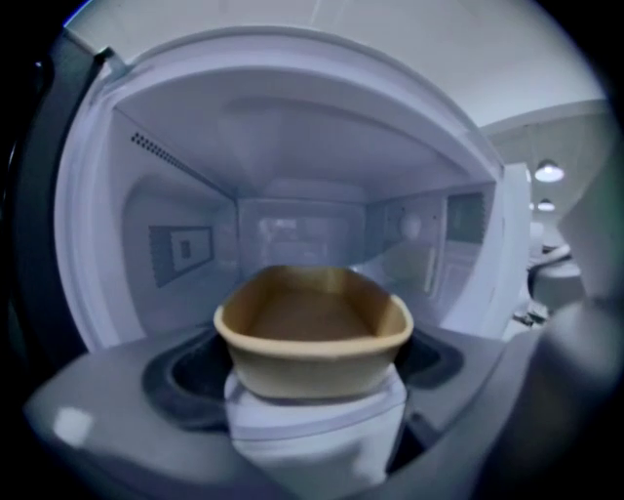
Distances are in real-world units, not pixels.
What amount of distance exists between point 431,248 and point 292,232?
0.24 meters

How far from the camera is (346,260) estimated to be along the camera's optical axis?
335 millimetres

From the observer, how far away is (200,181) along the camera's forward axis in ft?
0.41

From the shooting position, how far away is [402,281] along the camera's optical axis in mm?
219

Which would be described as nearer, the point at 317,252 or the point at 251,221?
the point at 251,221

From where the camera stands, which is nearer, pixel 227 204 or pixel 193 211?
pixel 193 211

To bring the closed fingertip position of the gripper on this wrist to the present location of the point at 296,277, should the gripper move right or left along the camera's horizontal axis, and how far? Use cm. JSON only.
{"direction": "left", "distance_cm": 2.9}

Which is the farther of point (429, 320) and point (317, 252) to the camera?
point (317, 252)

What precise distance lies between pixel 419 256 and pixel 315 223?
0.20 m

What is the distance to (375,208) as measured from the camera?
283mm

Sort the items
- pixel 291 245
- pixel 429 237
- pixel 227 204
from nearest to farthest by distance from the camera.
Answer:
pixel 429 237, pixel 227 204, pixel 291 245

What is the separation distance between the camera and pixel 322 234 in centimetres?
31.2

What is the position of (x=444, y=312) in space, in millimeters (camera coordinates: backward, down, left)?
(-142, 80, -168)

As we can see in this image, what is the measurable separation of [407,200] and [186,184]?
0.930 feet

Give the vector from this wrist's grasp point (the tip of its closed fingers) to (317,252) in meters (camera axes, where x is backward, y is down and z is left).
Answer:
(-0.208, -0.049, -0.002)

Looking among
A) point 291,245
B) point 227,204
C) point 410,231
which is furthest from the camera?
point 291,245

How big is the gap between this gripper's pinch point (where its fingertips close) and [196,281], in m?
0.16

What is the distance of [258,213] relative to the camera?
27.1 centimetres

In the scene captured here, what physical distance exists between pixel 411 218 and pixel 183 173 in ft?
0.93

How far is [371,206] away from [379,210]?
2.8 centimetres

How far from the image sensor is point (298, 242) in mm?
305

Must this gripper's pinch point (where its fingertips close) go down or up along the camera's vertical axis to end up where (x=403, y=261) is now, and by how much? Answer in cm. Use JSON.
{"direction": "up", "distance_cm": 3.6}

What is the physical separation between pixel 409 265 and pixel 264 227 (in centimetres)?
26.6

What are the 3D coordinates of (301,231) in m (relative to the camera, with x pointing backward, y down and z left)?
(-0.301, -0.039, 0.023)

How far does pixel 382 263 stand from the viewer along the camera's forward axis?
272 mm

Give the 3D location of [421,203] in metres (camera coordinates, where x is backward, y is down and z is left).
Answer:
(-0.175, -0.067, -0.154)

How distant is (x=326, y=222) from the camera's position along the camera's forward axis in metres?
0.31
